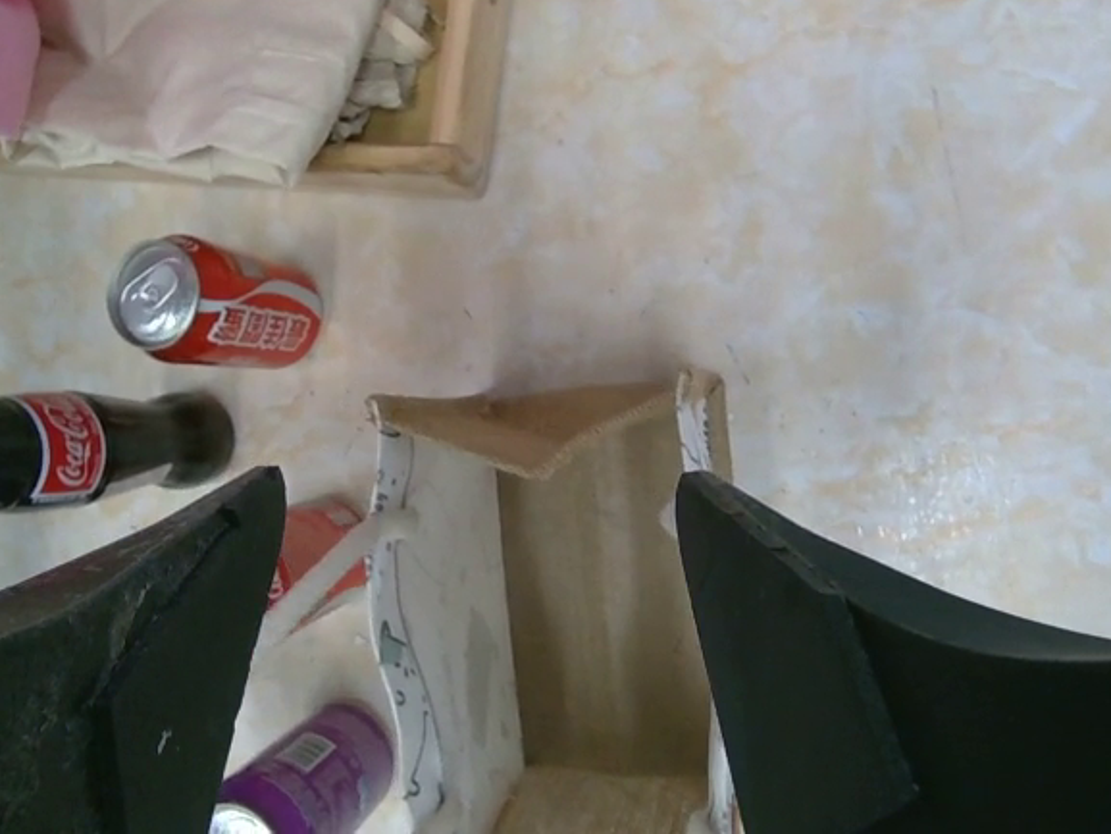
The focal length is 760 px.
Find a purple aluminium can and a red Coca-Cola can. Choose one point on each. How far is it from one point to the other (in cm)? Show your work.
Purple aluminium can: pixel (328, 775), depth: about 38.4 cm
Red Coca-Cola can: pixel (195, 303), depth: about 35.9 cm
Gap across the image: about 24.6 cm
Depth gap = 38.4 - 35.9 = 2.5 cm
Straight-line distance = sqrt(gap across the image^2 + depth gap^2) = sqrt(24.6^2 + 2.5^2) = 24.7 cm
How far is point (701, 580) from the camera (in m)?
0.13
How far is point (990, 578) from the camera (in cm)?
36.4
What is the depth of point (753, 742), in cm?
10.5
